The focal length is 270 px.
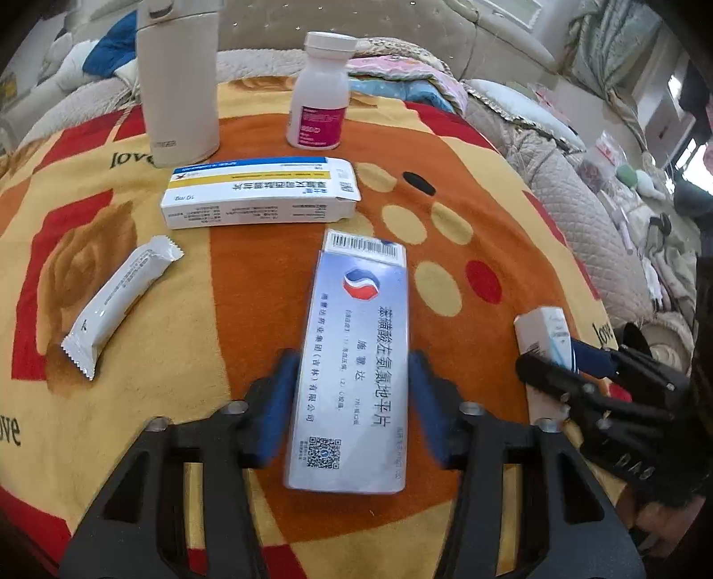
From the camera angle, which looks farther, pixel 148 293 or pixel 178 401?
pixel 148 293

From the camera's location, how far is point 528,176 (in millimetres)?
842

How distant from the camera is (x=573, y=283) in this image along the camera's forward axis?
20.6 centimetres

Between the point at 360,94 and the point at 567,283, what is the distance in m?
0.357

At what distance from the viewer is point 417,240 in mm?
181

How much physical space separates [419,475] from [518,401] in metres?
0.078

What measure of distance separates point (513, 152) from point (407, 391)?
117.9 centimetres

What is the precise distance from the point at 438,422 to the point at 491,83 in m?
1.686

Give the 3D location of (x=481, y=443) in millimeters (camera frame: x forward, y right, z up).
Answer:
(61, 36, -42)

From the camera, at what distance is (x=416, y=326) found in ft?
0.484

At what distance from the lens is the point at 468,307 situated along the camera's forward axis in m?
0.163

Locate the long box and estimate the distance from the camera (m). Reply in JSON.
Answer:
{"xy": [354, 356], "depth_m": 0.112}

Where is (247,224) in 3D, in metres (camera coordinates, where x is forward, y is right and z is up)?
(0.158, -0.065, 0.041)

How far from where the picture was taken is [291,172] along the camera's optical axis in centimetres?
16.0

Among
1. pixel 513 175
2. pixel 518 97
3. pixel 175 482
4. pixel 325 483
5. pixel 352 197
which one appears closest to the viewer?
pixel 175 482

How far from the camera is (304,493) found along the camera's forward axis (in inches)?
3.67

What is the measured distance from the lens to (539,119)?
92.2 centimetres

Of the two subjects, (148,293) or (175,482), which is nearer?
(175,482)
